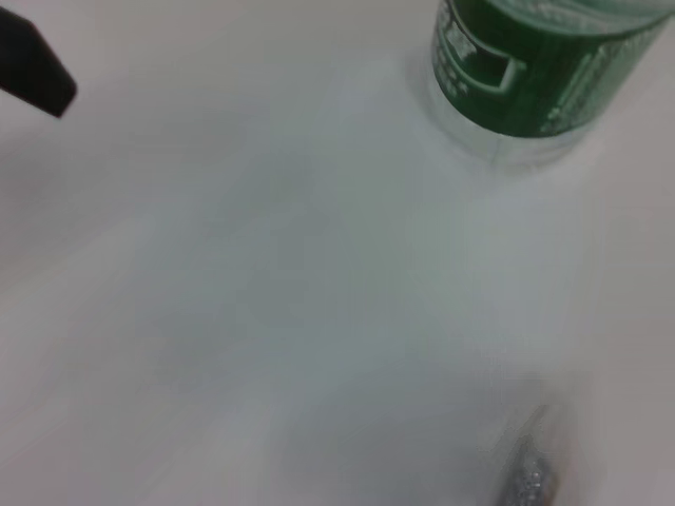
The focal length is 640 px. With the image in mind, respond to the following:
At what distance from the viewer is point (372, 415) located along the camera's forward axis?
19.9 centimetres

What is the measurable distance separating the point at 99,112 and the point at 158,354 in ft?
0.304

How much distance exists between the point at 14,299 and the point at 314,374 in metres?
0.104

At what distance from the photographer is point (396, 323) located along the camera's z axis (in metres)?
0.206

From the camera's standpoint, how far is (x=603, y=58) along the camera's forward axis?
15.3 centimetres

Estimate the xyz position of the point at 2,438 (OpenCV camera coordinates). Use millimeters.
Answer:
(-108, 58, 204)

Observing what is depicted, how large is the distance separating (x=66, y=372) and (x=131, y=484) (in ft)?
0.137

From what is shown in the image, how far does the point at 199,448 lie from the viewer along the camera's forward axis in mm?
200

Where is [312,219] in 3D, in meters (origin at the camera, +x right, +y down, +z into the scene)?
(-0.011, -0.012, 0.217)

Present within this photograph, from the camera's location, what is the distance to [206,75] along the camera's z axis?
0.235 meters

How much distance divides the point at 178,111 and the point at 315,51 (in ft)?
0.179

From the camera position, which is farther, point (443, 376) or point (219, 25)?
point (219, 25)

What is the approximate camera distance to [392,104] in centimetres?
22.8

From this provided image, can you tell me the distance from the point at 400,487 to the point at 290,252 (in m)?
0.082

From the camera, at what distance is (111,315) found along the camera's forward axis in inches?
8.36

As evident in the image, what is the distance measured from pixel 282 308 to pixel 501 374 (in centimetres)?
7.3

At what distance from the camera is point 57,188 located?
22.6 cm

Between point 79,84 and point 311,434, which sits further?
point 79,84

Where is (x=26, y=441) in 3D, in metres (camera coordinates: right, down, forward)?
(-0.100, 0.059, 0.203)

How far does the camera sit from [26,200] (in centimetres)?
22.6
